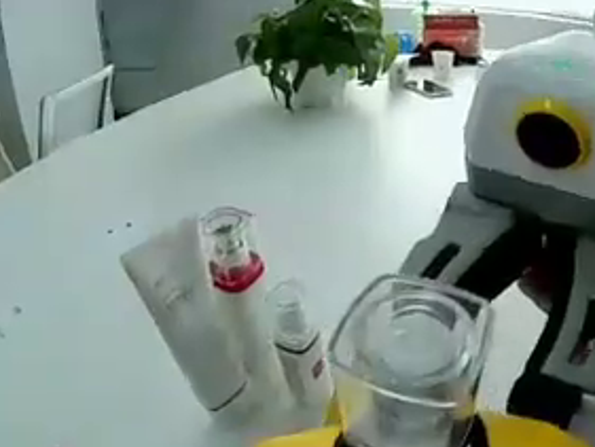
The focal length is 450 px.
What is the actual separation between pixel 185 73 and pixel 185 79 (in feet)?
0.171

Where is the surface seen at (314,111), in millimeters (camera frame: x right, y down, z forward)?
(36, -274, 1077)

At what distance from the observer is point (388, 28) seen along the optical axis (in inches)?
92.91

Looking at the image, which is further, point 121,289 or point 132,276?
point 121,289

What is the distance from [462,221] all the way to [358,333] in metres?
0.108

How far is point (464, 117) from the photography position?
0.959 metres

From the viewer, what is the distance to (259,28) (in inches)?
40.22

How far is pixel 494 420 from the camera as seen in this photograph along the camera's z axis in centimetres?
9.6

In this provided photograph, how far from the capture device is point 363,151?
32.76 inches

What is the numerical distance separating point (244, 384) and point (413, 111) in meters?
0.840

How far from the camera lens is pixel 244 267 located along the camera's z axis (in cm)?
33.6

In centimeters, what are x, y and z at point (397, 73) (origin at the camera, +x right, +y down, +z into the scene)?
(27.9, -44.1, 123.3)

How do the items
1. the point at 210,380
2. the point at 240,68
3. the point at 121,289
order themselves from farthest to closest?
the point at 240,68
the point at 121,289
the point at 210,380

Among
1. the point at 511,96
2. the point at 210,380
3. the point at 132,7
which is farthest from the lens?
the point at 132,7

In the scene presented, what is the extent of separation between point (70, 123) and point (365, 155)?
968mm

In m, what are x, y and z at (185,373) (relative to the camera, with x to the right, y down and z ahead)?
(-0.089, 0.112, 0.321)

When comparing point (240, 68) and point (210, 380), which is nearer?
point (210, 380)

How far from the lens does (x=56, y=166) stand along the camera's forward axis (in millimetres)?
992

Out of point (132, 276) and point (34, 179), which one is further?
point (34, 179)

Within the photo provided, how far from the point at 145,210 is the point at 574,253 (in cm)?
68.9

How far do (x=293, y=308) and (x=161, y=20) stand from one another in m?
3.433

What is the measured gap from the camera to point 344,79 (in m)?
1.073

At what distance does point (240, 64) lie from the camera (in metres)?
2.965
